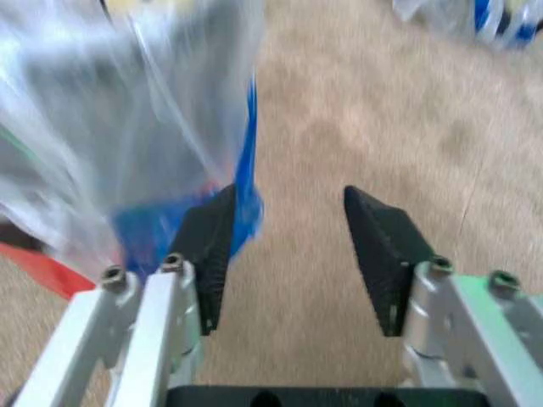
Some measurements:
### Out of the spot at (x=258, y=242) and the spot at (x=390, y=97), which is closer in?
The closer one is the spot at (x=258, y=242).

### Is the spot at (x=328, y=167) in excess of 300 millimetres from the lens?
yes

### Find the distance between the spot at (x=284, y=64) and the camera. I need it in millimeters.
Looks like 670 millimetres.

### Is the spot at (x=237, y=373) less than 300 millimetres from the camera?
no

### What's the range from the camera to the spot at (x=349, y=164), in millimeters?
Somewhere near 544 millimetres.

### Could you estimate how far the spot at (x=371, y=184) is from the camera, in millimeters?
Close to 525 millimetres.

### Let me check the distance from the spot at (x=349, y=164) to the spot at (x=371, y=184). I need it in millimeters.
roughly 52 millimetres

